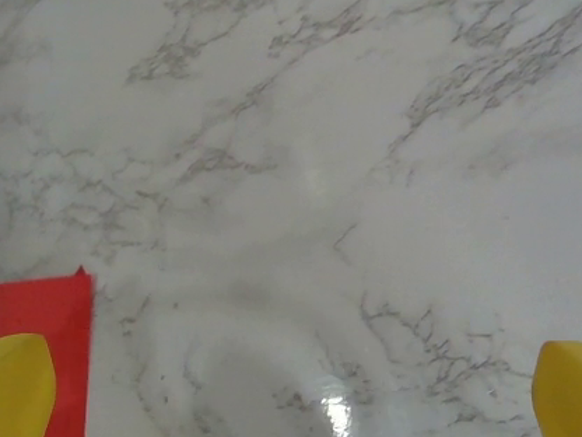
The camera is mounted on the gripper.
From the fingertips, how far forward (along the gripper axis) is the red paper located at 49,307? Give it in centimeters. 20.0
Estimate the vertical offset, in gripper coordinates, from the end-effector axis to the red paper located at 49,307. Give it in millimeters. down 158
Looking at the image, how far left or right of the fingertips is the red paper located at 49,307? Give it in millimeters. left 154
